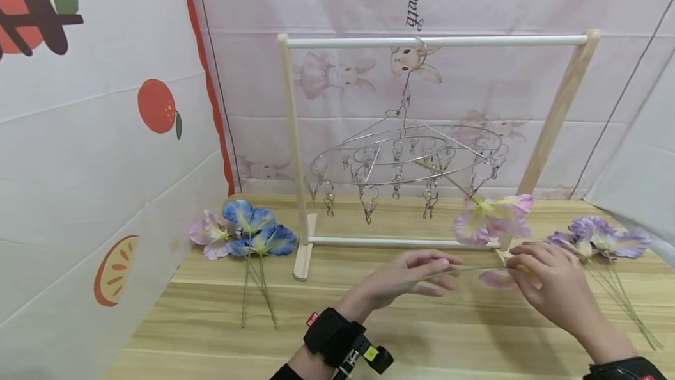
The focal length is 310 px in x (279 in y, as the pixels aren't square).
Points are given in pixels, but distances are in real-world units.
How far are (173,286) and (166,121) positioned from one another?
0.346 m

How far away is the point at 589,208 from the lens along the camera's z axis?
2.643ft

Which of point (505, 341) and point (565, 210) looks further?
point (565, 210)

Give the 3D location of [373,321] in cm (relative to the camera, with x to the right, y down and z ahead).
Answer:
(6.0, 24.6, 51.8)

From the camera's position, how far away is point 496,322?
0.506 m

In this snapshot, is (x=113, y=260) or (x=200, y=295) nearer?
(x=113, y=260)

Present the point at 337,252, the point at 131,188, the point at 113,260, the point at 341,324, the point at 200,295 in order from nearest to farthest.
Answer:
the point at 341,324 → the point at 113,260 → the point at 131,188 → the point at 200,295 → the point at 337,252

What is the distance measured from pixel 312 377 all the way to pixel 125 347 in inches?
12.90

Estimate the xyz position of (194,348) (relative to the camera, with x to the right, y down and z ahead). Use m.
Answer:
(-0.222, 0.273, 0.475)

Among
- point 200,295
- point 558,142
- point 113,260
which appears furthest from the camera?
point 558,142

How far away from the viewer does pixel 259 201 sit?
901 mm

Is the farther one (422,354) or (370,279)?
(422,354)

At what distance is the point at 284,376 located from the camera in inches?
13.98

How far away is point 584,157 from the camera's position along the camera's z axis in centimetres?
77.4

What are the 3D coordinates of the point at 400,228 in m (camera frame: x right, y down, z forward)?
(0.152, 0.103, 0.740)

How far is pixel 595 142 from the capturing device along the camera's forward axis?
0.749 m

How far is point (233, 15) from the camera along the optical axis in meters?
0.647

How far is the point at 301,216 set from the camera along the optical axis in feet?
2.064

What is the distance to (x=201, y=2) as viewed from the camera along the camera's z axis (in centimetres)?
62.5

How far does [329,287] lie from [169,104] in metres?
0.481

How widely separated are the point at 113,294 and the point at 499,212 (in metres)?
0.608

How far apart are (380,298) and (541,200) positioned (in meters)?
0.720

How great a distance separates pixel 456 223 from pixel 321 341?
312 millimetres
